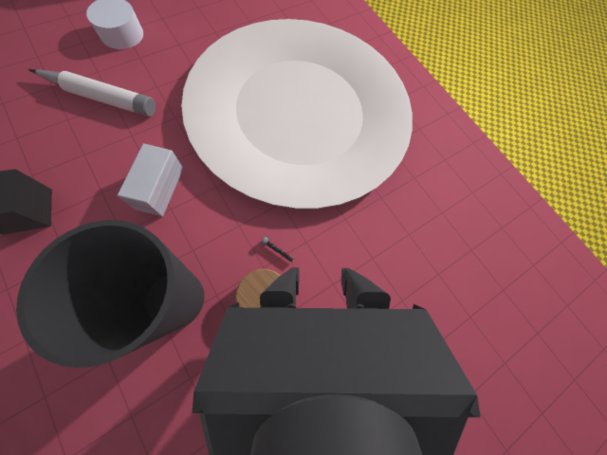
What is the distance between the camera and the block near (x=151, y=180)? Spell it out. two hundred eighteen millimetres
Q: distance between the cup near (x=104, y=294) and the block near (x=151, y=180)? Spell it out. ninety-three millimetres
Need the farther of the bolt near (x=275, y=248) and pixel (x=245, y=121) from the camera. pixel (x=245, y=121)
